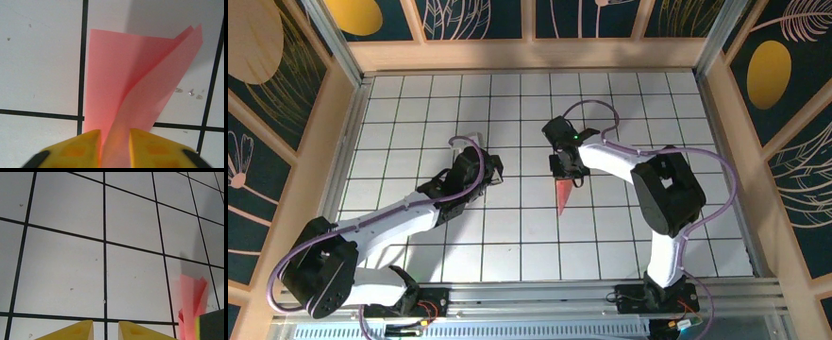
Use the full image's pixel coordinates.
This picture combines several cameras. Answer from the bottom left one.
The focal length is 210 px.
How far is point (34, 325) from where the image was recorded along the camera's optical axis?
0.638 feet

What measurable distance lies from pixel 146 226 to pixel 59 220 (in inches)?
5.41

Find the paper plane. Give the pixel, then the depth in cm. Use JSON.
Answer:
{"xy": [192, 296], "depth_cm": 31.1}

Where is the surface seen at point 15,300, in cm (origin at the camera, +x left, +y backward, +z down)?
(9.4, -19.5, 4.3)

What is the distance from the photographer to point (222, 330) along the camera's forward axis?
20.2 cm

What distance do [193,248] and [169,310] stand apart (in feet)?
0.423

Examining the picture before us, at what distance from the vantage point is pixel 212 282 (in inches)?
13.66

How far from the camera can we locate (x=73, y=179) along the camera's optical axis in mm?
289

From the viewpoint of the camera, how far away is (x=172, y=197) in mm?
385

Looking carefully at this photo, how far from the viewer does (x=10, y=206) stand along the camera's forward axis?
22.9 centimetres

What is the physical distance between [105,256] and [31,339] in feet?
0.419

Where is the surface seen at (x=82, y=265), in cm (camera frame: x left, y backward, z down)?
(3.5, -24.4, 1.1)

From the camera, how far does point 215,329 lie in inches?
8.21

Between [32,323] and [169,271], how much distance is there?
201 mm

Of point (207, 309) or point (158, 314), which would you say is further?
point (207, 309)

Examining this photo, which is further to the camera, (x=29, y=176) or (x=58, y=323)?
(x=29, y=176)

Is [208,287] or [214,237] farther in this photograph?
[214,237]

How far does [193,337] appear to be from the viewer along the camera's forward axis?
27.8 centimetres
